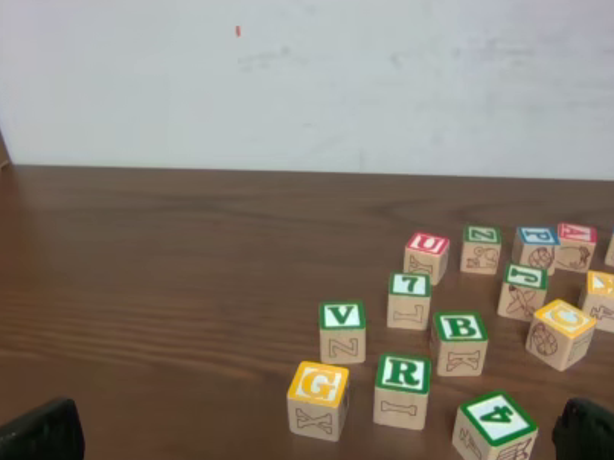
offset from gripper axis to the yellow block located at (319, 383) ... right 0.3 cm, down 12.0 cm
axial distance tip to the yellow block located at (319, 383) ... 15.1 cm
